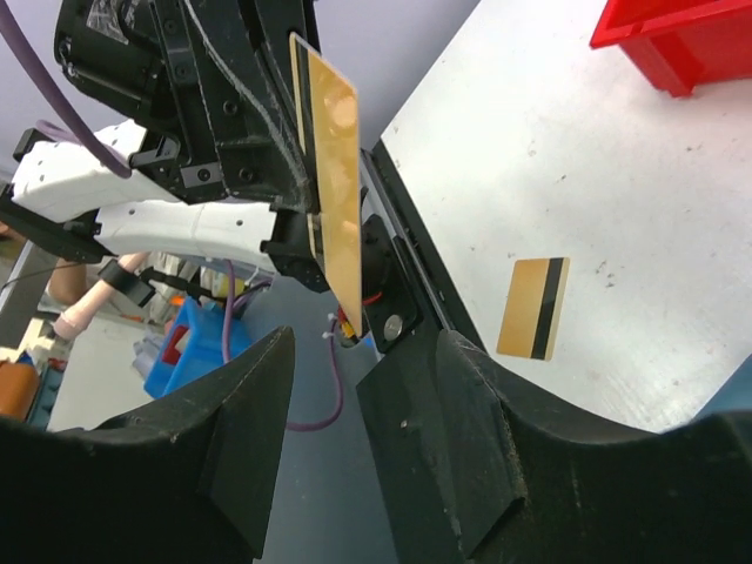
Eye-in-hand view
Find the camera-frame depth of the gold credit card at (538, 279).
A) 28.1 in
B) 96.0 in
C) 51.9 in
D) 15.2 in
D
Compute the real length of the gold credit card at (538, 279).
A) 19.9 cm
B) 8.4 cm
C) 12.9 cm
B
